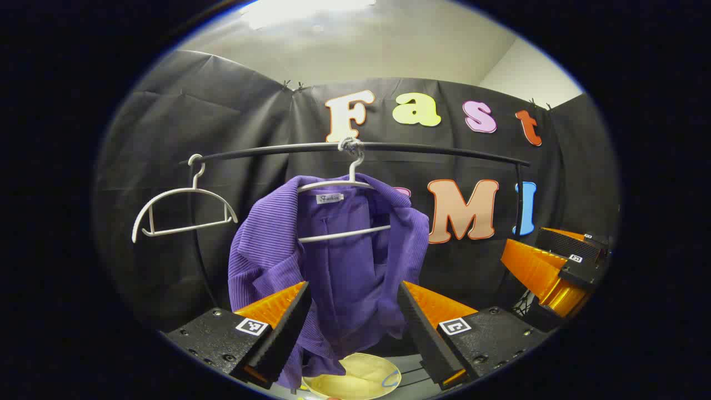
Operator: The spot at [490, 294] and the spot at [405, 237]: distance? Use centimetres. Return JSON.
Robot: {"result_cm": 74.4}
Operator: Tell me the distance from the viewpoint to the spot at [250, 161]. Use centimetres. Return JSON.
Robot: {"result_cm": 65.0}
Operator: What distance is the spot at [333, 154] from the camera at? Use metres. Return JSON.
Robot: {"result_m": 0.780}
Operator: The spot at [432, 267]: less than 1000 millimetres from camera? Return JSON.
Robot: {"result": true}
